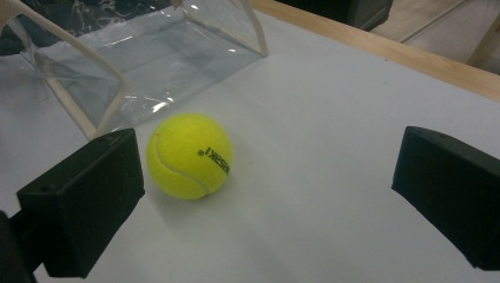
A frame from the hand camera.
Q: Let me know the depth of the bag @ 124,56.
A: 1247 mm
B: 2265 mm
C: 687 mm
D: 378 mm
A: D
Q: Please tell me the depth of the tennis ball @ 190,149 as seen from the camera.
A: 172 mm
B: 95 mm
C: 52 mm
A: A
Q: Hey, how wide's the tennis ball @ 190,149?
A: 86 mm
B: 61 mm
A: B
